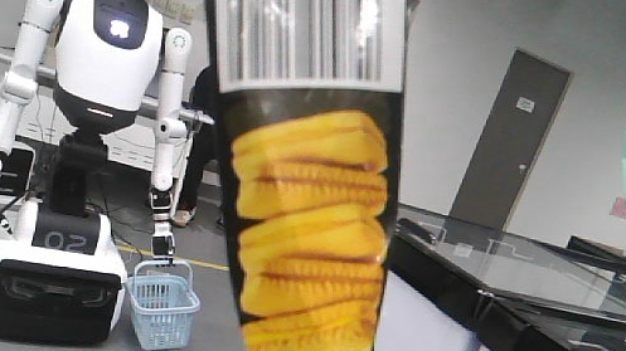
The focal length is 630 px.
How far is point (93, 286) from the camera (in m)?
2.090
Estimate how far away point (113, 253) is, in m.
2.217
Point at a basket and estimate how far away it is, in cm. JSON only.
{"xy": [165, 301], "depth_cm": 234.2}
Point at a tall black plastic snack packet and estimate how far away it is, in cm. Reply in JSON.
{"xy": [307, 45], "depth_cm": 8.0}
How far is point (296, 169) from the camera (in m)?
0.081
